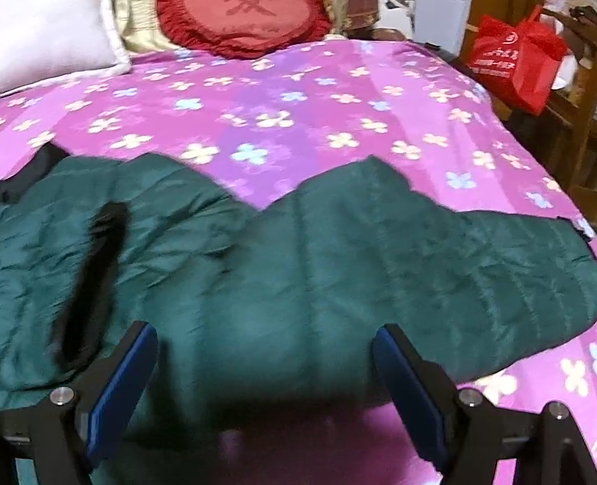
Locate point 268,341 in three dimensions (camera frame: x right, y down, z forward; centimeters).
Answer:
(-1.1, 3.9, 12.8)

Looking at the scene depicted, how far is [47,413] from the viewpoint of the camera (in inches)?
2.23

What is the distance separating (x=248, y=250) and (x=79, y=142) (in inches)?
12.45

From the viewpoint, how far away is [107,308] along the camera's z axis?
15.7 cm

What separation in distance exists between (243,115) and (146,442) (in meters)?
0.38

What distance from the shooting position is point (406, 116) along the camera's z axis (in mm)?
469

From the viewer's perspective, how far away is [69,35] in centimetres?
47.8

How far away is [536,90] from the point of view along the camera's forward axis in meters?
0.72

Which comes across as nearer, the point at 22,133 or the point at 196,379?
the point at 196,379

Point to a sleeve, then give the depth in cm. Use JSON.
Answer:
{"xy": [442, 257], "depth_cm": 20.6}

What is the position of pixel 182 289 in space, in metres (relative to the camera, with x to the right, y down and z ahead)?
(-0.052, 0.021, 0.143)

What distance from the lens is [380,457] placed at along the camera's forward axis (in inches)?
6.03

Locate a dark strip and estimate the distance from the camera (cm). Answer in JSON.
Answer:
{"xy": [91, 279], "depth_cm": 15.9}

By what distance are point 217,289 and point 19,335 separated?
11.9 centimetres

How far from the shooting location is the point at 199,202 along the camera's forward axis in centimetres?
23.0

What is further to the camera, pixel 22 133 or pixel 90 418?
pixel 22 133

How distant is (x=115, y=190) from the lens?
0.730 ft

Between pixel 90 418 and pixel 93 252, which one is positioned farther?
pixel 93 252

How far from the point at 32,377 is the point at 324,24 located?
93.5 centimetres
